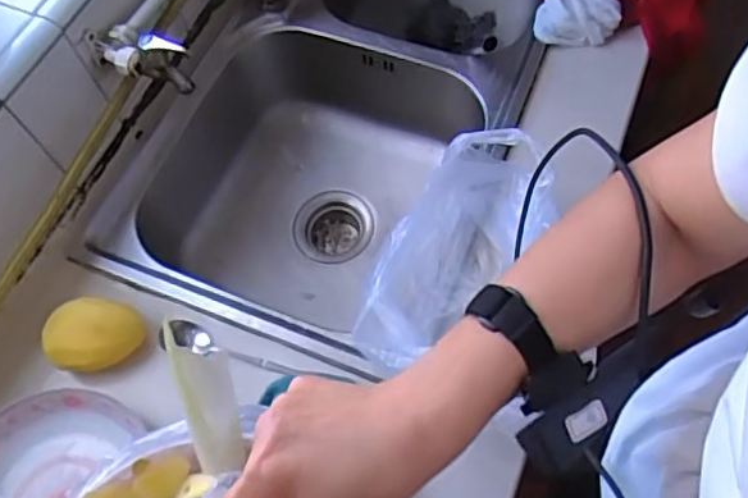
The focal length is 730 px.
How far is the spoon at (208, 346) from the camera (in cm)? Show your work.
Opposite edges: (157, 339), (355, 380)
Physical size parallel to the image plane: about 20.2 cm
Size in pixels = sqrt((355 - 157)^2 + (380 - 339)^2) = 202 px
Distance from the camera = focal length * physical size / size in pixels = 730 * 20.2 / 202 = 73.0 cm
